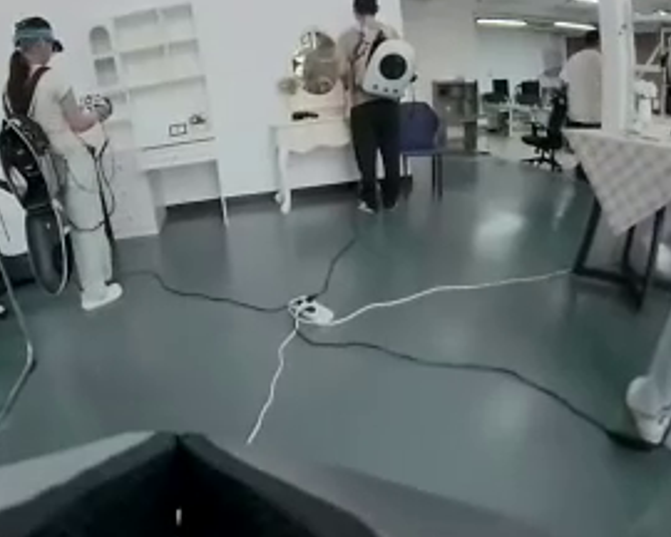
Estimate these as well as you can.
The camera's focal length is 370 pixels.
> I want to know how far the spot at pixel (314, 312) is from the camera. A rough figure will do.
1.8 m
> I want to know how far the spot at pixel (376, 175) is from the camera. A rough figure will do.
3.3 m
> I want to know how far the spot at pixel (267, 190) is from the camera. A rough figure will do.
3.6 m
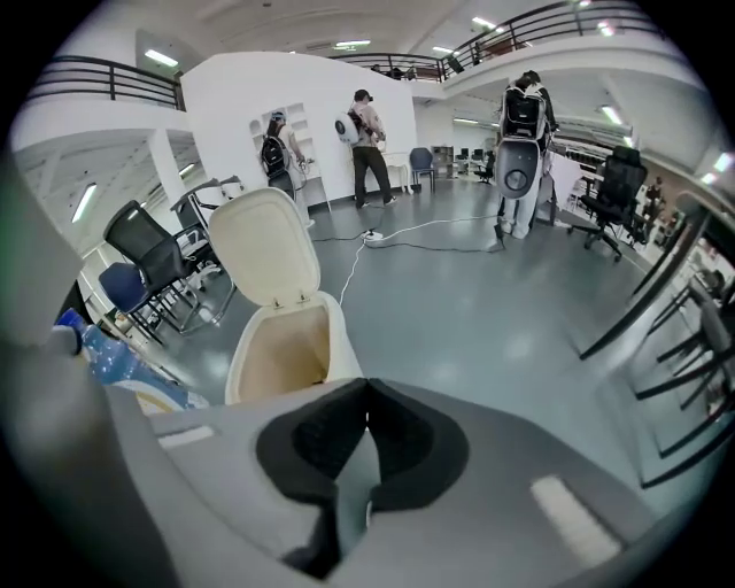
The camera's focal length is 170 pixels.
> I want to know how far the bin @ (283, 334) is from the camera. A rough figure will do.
0.4 m
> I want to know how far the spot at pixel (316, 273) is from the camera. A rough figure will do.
0.4 m
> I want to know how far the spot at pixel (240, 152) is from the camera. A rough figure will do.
2.0 m
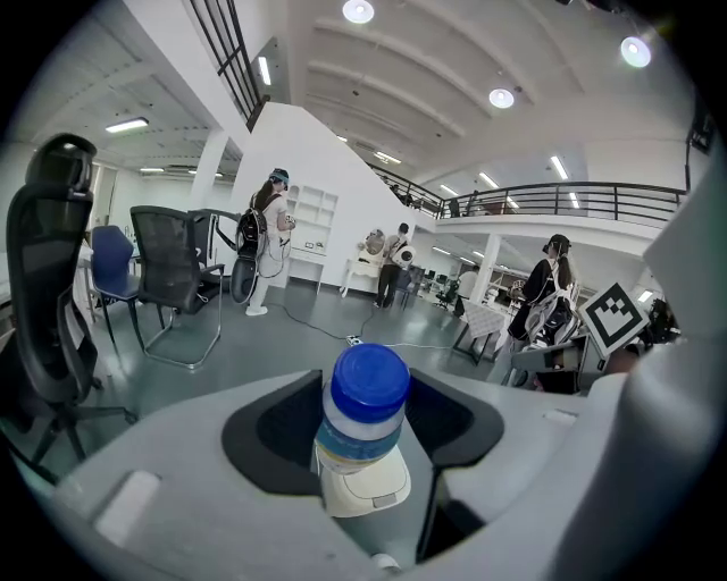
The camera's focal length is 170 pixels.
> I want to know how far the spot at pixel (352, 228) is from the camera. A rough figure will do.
3.5 m
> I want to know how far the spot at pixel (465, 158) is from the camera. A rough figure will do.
4.9 m
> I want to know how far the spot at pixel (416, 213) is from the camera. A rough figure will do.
5.6 m
